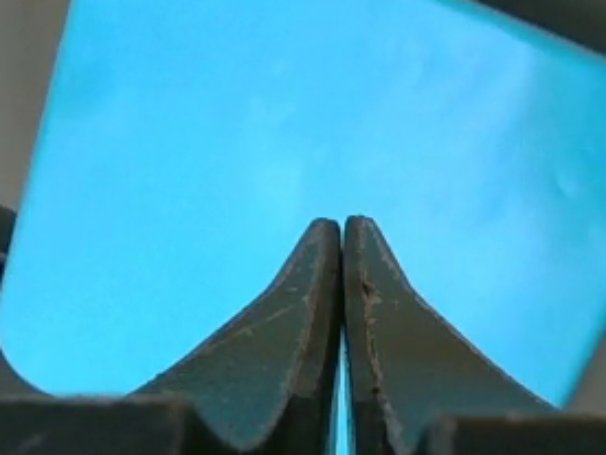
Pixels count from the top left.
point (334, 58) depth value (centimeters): 23.7
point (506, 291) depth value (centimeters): 23.9
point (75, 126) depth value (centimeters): 28.1
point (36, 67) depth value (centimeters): 37.1
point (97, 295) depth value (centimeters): 29.8
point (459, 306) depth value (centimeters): 24.6
